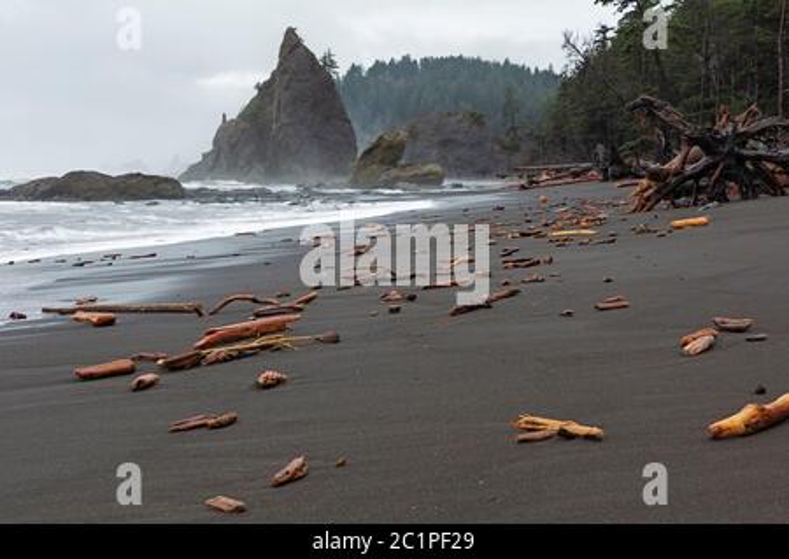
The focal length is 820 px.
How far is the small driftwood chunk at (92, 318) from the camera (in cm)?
577.3
